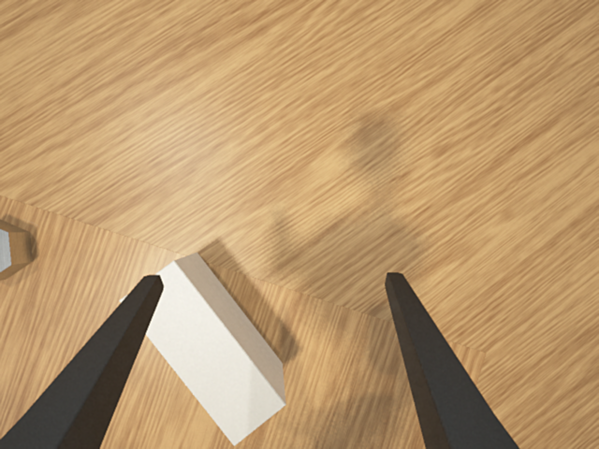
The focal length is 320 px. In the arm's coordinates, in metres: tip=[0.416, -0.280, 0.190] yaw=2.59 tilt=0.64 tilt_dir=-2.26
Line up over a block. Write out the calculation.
Block: at (215, 349)
Spot straight below the gripper: (271, 248)
Offset right in the picture: about -0.034 m
Offset up in the picture: about -0.056 m
Picture right, in the arm's axes = (cos(yaw), sin(yaw)) = (cos(2.59), sin(2.59)) = (-0.852, 0.524)
Picture up, in the arm's axes = (-sin(yaw), cos(yaw)) = (-0.524, -0.852)
Move = offset right * picture right + offset up * picture up = -0.034 * (-0.852, 0.524) + (-0.056) * (-0.524, -0.852) = (0.058, 0.030) m
New position = tip + move = (0.416, -0.280) + (0.058, 0.030) = (0.474, -0.250) m
Length of the move = sqrt(0.058^2 + 0.030^2) = 0.065 m
Lined up already (within 0.02 m)? 0.065 >= 0.02, so no
